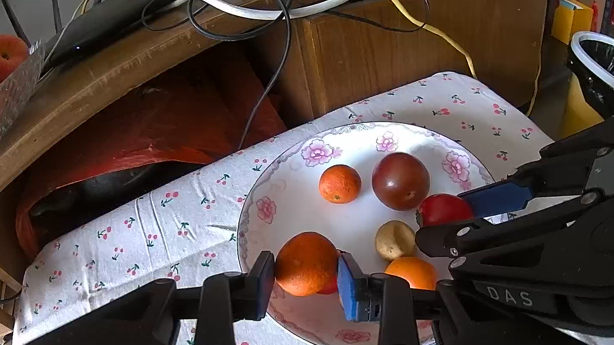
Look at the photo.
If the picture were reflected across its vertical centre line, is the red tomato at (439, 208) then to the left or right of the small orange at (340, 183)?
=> Left.
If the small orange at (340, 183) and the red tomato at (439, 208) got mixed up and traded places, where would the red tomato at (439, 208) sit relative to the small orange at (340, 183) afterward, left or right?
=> Left.
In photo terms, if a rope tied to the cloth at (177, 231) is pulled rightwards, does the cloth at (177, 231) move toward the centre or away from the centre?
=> Toward the centre.
